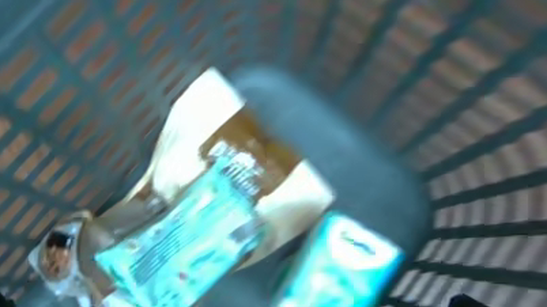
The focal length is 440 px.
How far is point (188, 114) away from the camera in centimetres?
35.6

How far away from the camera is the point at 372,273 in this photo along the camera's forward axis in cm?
27.7

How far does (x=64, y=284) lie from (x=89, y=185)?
8.3cm

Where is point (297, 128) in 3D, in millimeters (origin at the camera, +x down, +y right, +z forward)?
(-23, 20, 414)

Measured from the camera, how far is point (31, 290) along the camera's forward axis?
0.347m

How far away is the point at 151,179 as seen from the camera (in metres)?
0.356

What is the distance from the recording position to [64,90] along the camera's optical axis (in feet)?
0.739

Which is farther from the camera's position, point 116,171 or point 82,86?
point 116,171

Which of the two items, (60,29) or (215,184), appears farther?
(215,184)

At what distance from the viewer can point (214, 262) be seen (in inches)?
13.22

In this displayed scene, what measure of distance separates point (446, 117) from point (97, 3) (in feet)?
0.767

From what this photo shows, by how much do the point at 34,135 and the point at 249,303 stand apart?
0.748 feet

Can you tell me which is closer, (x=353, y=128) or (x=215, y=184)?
(x=215, y=184)

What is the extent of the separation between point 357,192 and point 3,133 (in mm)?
291

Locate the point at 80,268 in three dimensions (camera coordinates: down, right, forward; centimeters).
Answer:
(9.0, -15.1, 33.0)

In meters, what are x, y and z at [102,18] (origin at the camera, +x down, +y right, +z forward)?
(-0.067, -0.085, 0.211)

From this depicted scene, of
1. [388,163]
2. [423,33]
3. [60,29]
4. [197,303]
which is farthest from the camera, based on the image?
[388,163]

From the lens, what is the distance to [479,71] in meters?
0.262

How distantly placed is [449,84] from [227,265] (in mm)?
201

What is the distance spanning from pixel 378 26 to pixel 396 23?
0.046 ft

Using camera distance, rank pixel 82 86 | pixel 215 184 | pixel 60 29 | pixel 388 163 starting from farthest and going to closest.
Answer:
pixel 388 163, pixel 215 184, pixel 82 86, pixel 60 29

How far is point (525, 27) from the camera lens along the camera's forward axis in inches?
8.76

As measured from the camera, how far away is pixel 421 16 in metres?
0.258
